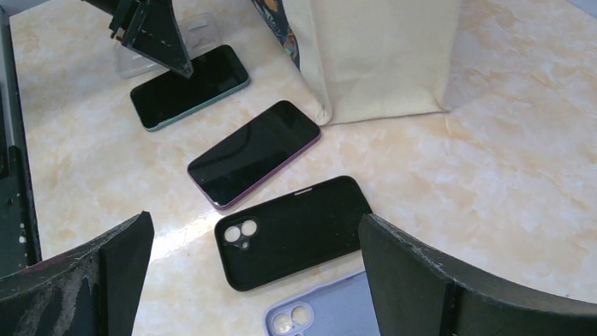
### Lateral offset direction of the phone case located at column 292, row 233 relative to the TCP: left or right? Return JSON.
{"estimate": "right"}

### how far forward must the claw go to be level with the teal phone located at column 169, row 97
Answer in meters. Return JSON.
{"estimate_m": 0.298}

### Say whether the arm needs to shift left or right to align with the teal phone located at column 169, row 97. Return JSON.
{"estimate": "left"}

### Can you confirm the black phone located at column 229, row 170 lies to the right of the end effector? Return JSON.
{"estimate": false}

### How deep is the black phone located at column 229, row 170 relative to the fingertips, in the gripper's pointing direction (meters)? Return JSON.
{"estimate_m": 0.182}

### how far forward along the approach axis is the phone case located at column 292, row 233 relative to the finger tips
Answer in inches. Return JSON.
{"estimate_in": 4.2}

